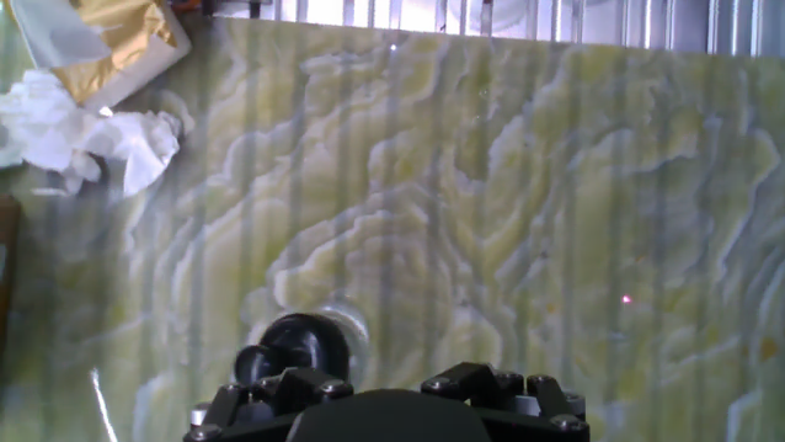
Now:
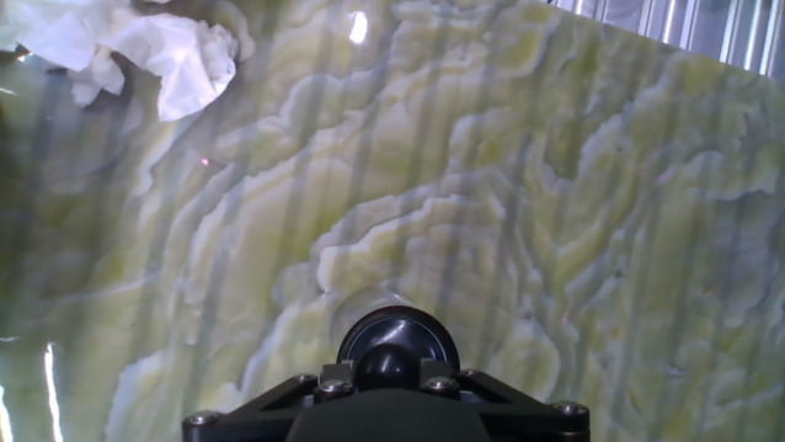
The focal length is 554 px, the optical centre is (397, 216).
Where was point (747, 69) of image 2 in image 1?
[647, 47]
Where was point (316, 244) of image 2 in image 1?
[270, 270]
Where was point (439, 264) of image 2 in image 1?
[377, 271]
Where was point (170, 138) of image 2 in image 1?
[142, 206]
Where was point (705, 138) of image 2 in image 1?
[612, 119]
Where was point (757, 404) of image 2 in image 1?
[713, 357]
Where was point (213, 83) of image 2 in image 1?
[161, 158]
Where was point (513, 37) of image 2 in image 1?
[410, 67]
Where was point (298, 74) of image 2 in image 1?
[232, 136]
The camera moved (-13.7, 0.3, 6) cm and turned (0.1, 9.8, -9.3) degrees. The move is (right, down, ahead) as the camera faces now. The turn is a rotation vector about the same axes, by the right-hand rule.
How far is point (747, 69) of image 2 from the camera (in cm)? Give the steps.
In image 1: (647, 47)
Lens distortion: small
Without the rotation = (647, 47) rotated by (-0.1, -9.8, 9.3) degrees = (562, 91)
Disparity in x = 562 - 747 = -185 px
Pixels from centre = 562 - 397 = 165 px
Depth = (focal length × move right - pixels from centre × move ahead) / disparity = (554 × (-13.7) - 165 × 6) / (-185) = (-7589.8 - 990) / (-185) = -8579.8 / (-185) = 46.4 cm
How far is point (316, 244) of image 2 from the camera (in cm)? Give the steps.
In image 1: (270, 270)
Lens distortion: small
Without the rotation = (270, 270) rotated by (-0.1, -9.8, 9.3) degrees = (158, 244)
Disparity in x = 158 - 316 = -158 px
Pixels from centre = 158 - 397 = -239 px
Depth = (focal length × move right - pixels from centre × move ahead) / disparity = (554 × (-13.7) - (-239) × 6) / (-158) = (-7589.8 - (-1434)) / (-158) = -6155.8 / (-158) = 39.0 cm
